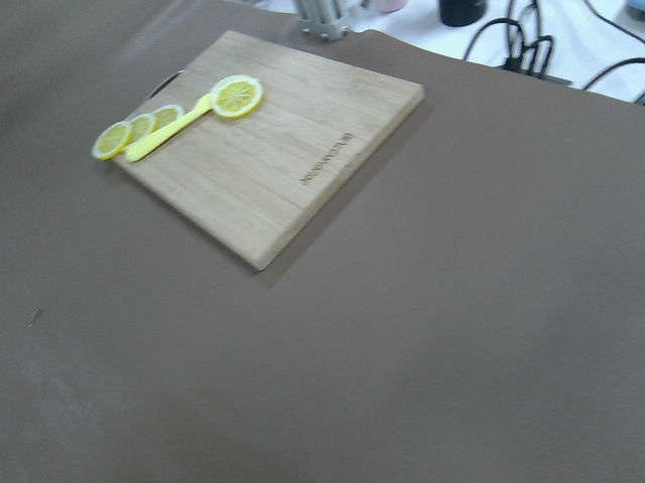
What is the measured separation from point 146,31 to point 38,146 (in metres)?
0.26

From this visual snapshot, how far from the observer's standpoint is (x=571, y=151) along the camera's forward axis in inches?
15.12

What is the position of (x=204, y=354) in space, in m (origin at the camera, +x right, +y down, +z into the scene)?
(-0.098, 0.094, 0.382)

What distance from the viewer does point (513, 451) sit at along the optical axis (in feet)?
0.91

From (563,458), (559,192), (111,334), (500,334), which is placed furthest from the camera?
(111,334)

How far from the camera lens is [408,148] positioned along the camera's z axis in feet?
1.45

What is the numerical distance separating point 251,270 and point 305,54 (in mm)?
287

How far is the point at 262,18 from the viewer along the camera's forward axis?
67.3cm

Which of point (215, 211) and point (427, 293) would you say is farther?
point (215, 211)

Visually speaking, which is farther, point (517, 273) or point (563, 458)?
point (517, 273)

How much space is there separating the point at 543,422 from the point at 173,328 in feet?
0.96

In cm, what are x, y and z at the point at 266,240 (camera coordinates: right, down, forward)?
(-5.0, 0.1, 40.9)

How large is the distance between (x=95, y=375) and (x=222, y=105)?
31.0cm

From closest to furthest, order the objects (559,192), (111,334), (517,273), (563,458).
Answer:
(563,458) → (517,273) → (559,192) → (111,334)

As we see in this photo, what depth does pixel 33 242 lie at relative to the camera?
0.54 m

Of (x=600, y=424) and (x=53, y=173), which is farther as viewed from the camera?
(x=53, y=173)

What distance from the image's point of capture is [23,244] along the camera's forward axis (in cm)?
54.3

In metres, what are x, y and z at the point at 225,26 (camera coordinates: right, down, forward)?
(-0.146, -0.318, 0.694)

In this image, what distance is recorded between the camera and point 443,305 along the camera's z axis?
1.125 feet

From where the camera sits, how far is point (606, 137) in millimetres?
382

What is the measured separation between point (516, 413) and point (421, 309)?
9.3 centimetres

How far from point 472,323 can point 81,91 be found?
2.252 feet

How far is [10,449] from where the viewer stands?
387mm
